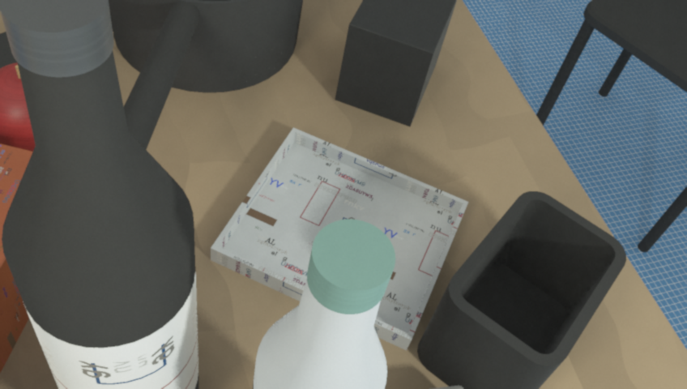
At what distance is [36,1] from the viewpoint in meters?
0.209

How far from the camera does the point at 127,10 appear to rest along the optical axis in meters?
0.567

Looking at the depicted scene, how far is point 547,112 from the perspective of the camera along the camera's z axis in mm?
1768

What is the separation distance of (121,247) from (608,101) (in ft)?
6.603

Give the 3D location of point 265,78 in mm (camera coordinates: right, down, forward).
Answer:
(-68, -101, 630)

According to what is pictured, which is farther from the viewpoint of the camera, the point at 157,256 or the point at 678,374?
the point at 678,374

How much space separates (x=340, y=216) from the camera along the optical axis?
1.804 feet

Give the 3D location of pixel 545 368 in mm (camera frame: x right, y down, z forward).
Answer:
(114, 98, 409)

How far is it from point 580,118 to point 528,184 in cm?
151.2

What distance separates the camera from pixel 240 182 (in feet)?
1.836

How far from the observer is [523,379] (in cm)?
42.4

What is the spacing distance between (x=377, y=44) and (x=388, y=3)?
4.2cm

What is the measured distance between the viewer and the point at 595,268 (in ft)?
1.595

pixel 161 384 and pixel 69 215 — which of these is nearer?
pixel 69 215

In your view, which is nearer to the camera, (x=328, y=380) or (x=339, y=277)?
(x=339, y=277)

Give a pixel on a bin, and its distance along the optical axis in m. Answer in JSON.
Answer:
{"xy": [522, 297], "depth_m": 0.529}

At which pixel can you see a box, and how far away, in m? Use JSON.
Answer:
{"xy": [392, 55], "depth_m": 0.572}

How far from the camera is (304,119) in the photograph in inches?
24.03

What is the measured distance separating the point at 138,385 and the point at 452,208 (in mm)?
300
